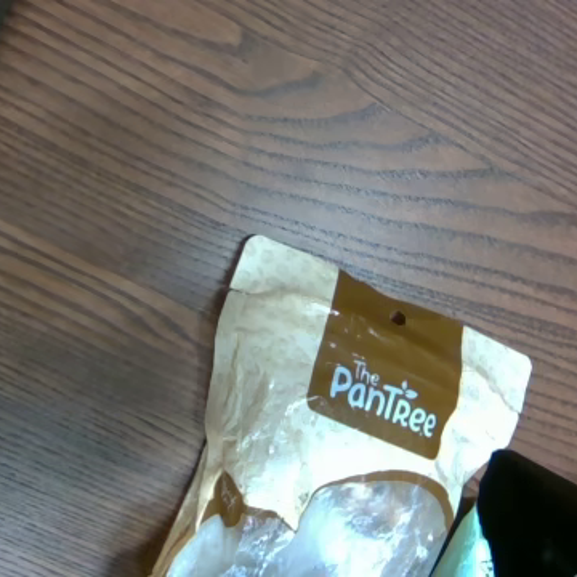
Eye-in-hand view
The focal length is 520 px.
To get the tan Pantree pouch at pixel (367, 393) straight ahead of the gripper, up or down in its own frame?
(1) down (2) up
1
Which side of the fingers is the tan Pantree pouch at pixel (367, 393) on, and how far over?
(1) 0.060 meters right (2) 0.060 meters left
1
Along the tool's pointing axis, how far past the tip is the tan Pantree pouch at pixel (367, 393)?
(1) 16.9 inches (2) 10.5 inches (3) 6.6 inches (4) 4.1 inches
4
